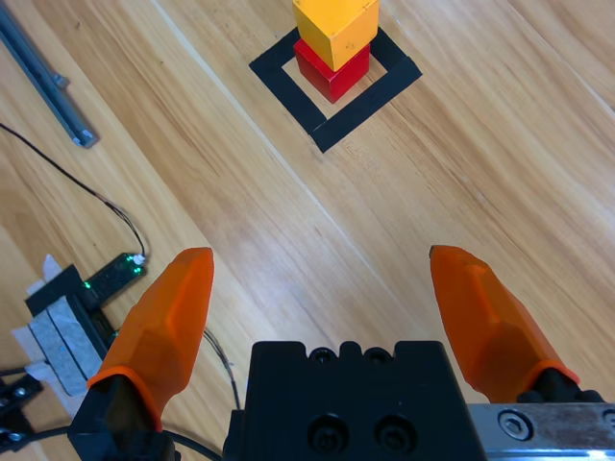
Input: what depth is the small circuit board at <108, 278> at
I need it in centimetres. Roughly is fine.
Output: 31 cm.
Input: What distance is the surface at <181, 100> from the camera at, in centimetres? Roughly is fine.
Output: The camera is 32 cm from the surface at <181, 100>.
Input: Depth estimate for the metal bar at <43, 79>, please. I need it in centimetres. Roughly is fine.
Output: Around 32 cm.
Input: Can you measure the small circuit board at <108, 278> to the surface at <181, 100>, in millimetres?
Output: About 162 mm.
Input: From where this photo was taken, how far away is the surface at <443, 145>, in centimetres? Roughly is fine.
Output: It's about 30 cm away.
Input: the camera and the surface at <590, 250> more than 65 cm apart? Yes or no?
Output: No.
